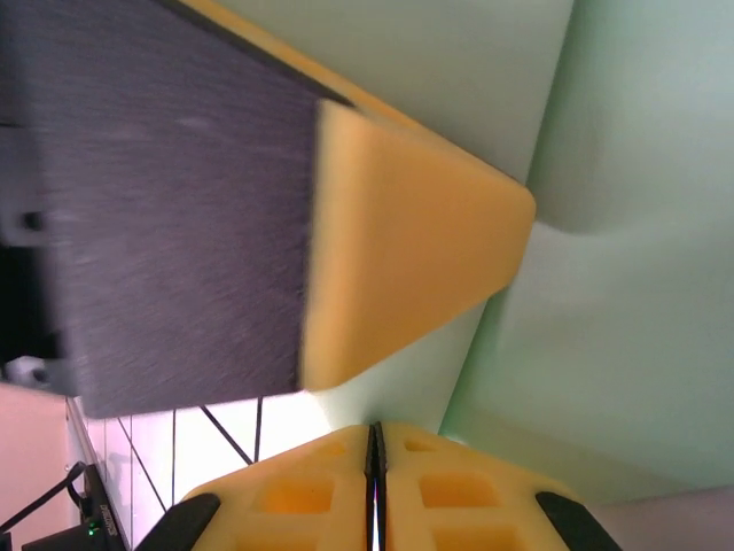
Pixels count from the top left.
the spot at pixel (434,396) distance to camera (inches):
4.0
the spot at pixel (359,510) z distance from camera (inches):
2.4
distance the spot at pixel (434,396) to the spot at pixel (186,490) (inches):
8.4
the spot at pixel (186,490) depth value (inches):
10.0
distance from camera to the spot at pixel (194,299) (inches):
2.0
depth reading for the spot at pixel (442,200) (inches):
2.1
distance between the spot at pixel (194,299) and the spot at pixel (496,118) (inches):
2.4
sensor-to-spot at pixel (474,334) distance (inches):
3.8
